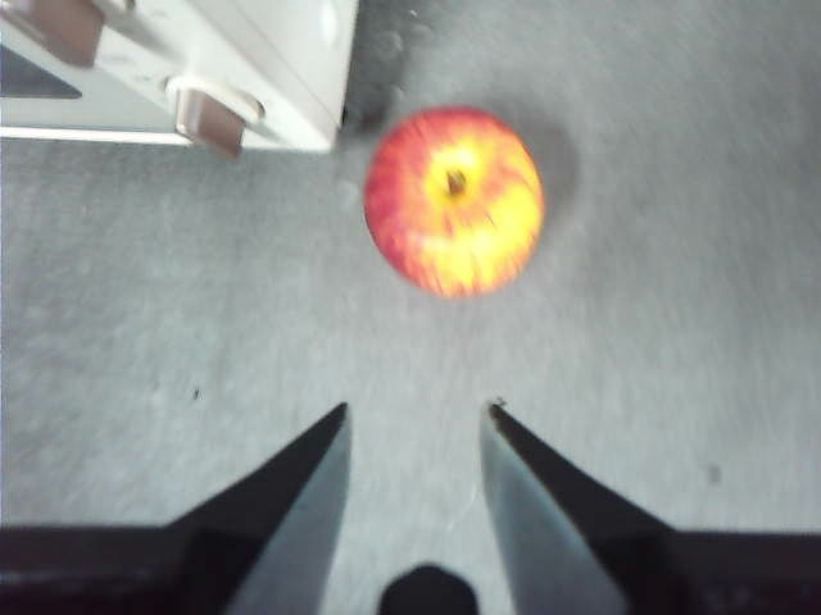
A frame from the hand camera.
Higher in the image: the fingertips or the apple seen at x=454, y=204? the apple seen at x=454, y=204
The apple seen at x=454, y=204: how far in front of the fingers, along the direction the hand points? 10.8 centimetres
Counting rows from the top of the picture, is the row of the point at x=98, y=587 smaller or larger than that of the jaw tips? larger
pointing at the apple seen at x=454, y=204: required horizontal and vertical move right: 1.4 centimetres, then up: 2.8 centimetres
